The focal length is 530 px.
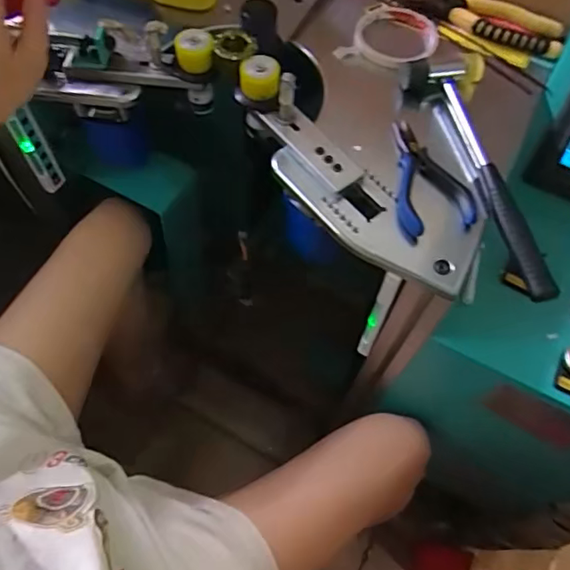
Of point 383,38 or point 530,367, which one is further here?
point 383,38

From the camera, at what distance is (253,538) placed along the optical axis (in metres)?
0.560

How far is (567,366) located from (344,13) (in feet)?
1.438

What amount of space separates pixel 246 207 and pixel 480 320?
0.461m

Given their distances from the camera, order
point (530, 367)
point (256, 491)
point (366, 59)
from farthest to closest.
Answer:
point (256, 491) > point (366, 59) > point (530, 367)

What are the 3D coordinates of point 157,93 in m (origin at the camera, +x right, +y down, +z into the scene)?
(-0.128, -0.192, 0.524)

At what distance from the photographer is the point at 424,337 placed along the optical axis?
1.681 ft

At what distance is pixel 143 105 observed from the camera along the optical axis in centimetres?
52.5

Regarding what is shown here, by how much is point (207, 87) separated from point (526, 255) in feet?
1.117

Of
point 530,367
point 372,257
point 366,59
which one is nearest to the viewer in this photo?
point 372,257

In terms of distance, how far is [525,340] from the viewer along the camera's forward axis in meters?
0.513

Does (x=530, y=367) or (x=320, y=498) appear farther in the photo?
(x=320, y=498)

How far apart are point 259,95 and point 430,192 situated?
18.2cm

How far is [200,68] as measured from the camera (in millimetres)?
507

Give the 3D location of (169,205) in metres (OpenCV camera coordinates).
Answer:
(-0.151, -0.105, 0.693)

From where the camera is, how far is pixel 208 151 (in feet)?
2.451

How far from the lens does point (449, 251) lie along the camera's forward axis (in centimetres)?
44.7

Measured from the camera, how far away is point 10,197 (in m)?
0.852

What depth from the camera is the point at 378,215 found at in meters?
0.464

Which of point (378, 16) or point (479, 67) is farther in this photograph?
point (378, 16)

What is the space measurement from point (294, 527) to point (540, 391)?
0.293m

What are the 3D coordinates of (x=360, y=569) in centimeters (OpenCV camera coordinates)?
(15.1, 56.5, 109.2)

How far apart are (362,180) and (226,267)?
21.81 inches
